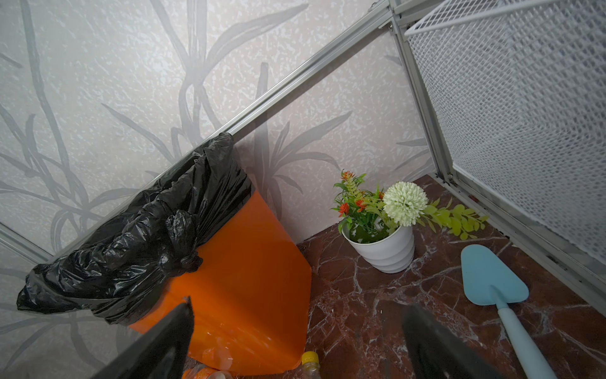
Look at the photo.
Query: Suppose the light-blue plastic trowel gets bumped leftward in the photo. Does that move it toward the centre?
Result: yes
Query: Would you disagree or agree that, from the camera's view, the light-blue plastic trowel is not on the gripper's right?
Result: disagree
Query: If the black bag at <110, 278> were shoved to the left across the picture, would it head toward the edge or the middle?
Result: the edge
